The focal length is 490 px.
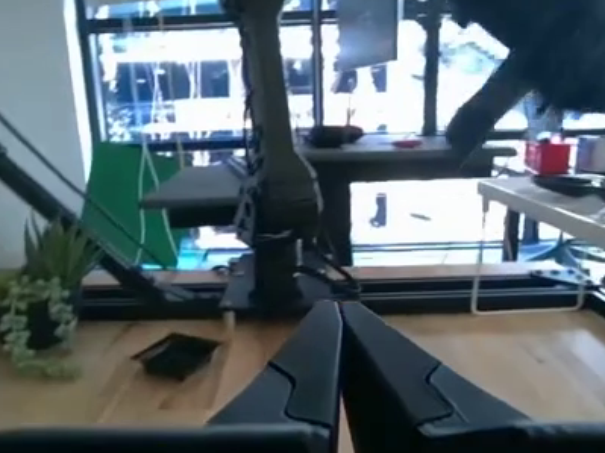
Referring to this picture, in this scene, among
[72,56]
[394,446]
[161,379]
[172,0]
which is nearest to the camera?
[394,446]

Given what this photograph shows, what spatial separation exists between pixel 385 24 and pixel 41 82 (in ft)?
7.737

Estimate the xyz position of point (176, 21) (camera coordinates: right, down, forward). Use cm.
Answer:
(-78.0, -126.7, 305.8)

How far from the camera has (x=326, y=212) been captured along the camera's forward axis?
1.037 m

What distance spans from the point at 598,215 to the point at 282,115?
12.41 inches

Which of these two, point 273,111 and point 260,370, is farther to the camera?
point 273,111

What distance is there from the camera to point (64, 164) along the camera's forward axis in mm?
2741

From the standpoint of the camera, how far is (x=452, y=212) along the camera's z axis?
10.866 feet

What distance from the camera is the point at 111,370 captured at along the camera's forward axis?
45.7cm

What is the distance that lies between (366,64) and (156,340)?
0.796 meters

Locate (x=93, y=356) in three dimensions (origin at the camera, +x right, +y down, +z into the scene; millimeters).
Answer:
(-208, 130, 482)

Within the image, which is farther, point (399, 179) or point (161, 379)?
point (399, 179)

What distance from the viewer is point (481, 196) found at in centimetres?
52.7

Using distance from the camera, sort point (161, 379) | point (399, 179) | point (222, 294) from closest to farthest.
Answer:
1. point (161, 379)
2. point (222, 294)
3. point (399, 179)

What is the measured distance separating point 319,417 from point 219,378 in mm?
407

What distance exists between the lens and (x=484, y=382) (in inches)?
16.58

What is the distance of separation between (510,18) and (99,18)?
3260 millimetres

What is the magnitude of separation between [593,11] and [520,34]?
0.036 metres

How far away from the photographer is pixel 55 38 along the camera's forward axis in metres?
2.662

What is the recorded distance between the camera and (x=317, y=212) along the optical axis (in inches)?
21.69

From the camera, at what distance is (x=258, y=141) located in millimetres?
535

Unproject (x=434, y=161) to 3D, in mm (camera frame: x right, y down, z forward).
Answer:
(271, -134, 1016)

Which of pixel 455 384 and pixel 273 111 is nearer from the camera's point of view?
pixel 455 384
